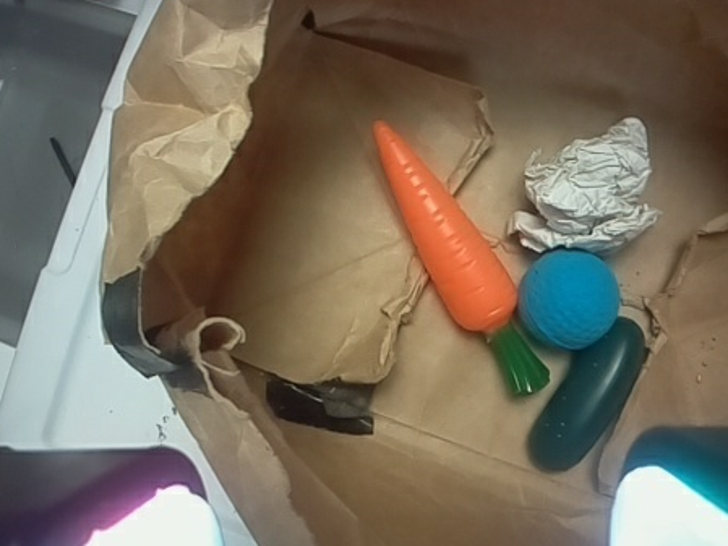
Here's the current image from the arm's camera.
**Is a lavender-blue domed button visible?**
no

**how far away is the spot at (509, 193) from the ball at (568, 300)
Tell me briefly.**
Best guess: 55 millimeters.

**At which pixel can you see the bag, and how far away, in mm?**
(328, 431), 226 millimeters

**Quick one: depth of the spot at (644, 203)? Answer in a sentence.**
The camera is 216 millimeters from the spot at (644, 203).

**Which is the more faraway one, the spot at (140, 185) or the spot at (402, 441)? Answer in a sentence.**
The more distant is the spot at (402, 441).

